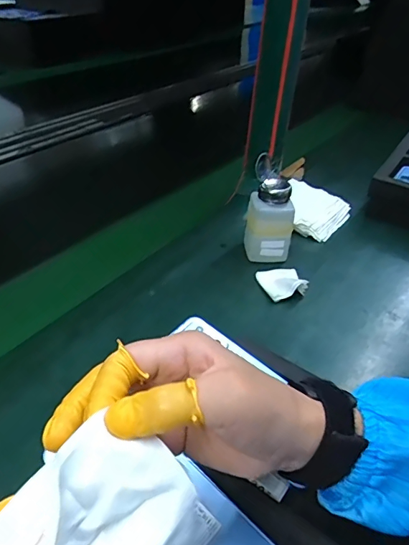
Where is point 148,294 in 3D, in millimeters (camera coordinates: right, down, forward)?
(-65, 25, 524)

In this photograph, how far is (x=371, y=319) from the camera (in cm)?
51.9

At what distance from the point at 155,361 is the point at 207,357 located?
0.028 m

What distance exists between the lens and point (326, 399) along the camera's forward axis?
266 mm

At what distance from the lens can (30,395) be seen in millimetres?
406

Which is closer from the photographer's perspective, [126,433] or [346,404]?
[126,433]

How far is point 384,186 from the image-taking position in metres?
0.668

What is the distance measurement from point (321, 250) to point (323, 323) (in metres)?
0.140

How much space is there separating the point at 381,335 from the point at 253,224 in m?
0.194

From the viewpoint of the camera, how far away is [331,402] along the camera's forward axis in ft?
0.870

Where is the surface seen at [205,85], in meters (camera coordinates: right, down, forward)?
(0.004, -0.661, 1.618)

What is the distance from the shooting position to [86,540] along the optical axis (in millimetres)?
215

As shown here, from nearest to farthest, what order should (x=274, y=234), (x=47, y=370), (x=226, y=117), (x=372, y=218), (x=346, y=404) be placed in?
(x=346, y=404) < (x=47, y=370) < (x=274, y=234) < (x=372, y=218) < (x=226, y=117)

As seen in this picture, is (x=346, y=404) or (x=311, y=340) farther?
(x=311, y=340)

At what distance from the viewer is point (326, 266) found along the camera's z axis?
1.933ft

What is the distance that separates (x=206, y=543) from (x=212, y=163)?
1731 millimetres

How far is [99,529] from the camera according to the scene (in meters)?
0.216

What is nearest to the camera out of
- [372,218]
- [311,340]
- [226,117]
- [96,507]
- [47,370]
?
[96,507]

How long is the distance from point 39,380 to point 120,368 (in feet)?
0.701

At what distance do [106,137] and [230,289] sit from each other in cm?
233.1

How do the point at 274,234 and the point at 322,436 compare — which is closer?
the point at 322,436

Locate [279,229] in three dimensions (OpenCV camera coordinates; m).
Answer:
(0.092, -0.053, 0.564)

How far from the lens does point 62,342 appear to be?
45.4 cm
